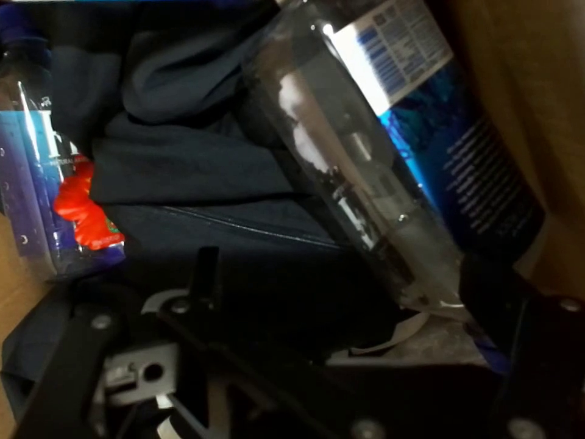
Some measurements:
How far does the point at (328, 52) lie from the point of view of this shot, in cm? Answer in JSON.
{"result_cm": 14.7}
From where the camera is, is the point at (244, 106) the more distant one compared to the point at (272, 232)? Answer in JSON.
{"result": false}
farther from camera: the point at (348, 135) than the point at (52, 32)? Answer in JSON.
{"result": false}
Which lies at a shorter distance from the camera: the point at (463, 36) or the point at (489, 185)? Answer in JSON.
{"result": "point at (489, 185)"}
